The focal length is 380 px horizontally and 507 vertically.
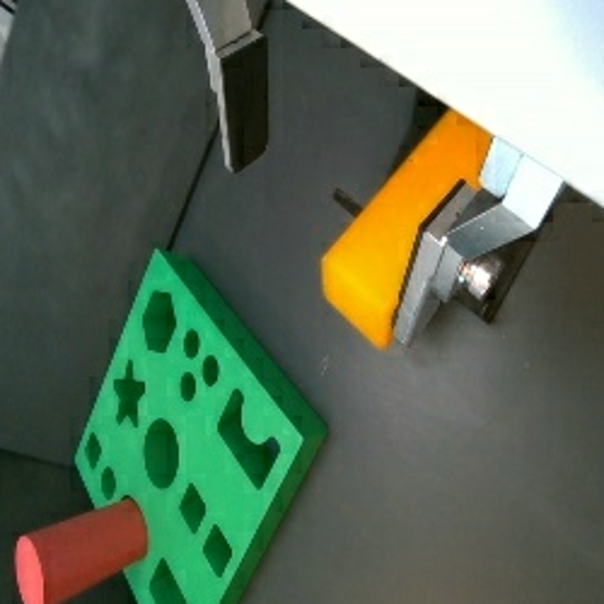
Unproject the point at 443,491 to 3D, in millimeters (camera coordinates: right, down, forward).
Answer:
(111, 112, 298)

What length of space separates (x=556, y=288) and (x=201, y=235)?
0.35 metres

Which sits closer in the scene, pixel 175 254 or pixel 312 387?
pixel 312 387

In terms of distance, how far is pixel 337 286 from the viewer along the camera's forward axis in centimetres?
23.0

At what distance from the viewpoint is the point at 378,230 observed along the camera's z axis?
0.765 ft

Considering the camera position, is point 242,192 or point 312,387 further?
point 242,192

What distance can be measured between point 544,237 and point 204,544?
34.5 cm

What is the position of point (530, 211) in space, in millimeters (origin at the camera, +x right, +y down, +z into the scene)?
(55, -16, 92)

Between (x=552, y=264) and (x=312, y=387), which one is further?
(x=312, y=387)

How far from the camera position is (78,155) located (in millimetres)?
410

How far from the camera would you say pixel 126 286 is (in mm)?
463

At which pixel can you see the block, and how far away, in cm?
[392,233], 23.1 cm

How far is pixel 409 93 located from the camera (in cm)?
33.4

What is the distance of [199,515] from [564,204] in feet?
1.23

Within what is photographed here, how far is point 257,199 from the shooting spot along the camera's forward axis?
40.7cm

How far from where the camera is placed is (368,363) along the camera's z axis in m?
0.34

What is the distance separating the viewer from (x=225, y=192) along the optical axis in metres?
0.43

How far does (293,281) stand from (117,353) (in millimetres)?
216
